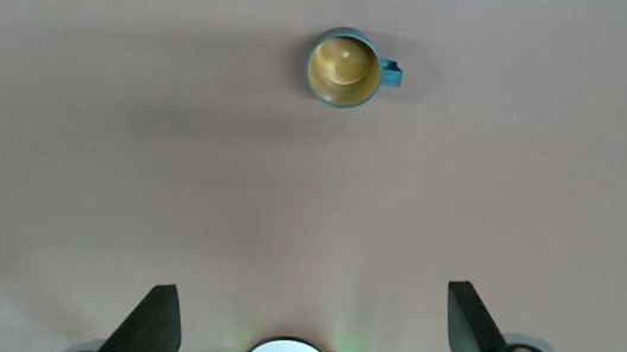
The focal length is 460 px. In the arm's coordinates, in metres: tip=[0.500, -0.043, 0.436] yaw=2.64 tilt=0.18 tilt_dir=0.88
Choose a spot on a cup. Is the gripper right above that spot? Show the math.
Cup: at (345, 70)
Spot straight below the gripper: (343, 71)
Gap right in the picture ≈ 0.003 m
Gap up in the picture ≈ 0.001 m
Picture right, in the arm's axes = (cos(yaw), sin(yaw)) = (cos(2.64), sin(2.64)) = (-0.877, 0.481)
Picture up, in the arm's axes = (-sin(yaw), cos(yaw)) = (-0.481, -0.877)
Move = gap right · picture right + gap up · picture up = 0.003 · (-0.877, 0.481) + 0.001 · (-0.481, -0.877) = (-0.003, 0.001) m
Goal = tip + move = (0.500, -0.043) + (-0.003, 0.001) = (0.497, -0.042) m
Length of the move = √((-0.003)² + 0.001²) = 0.003 m
Lined up (within 0.02 m)? 0.003 < 0.02, so yes
